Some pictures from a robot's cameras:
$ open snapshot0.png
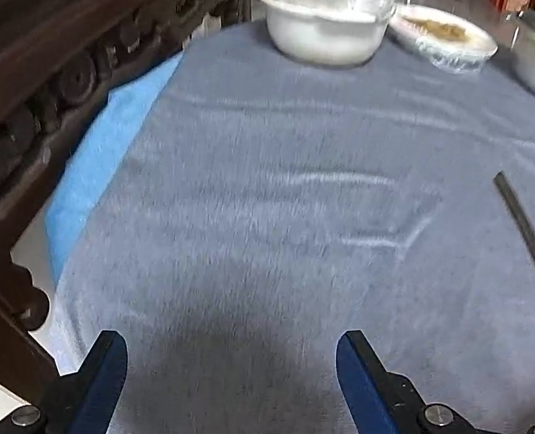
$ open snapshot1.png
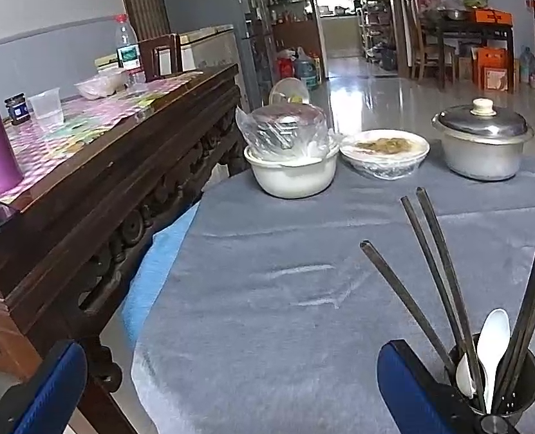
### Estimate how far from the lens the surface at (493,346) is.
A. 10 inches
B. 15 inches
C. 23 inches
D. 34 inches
A. 10 inches

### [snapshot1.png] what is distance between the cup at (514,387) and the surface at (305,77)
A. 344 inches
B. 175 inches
B. 175 inches

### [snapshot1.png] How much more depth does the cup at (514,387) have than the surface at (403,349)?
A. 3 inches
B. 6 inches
B. 6 inches

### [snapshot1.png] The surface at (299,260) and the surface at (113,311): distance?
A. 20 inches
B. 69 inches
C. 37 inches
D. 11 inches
D. 11 inches

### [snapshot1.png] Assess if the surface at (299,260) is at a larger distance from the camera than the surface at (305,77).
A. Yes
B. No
B. No

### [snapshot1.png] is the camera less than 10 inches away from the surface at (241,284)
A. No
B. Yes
A. No

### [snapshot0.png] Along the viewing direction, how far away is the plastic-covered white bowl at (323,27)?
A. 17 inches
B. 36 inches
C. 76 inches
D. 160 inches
A. 17 inches

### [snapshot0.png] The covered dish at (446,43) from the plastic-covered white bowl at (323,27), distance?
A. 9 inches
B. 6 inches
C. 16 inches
A. 9 inches

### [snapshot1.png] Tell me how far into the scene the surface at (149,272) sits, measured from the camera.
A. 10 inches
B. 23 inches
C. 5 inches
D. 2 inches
B. 23 inches

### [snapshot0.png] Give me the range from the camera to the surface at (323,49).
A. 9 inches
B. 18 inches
B. 18 inches

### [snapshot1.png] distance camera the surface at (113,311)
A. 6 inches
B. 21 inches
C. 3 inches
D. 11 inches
B. 21 inches

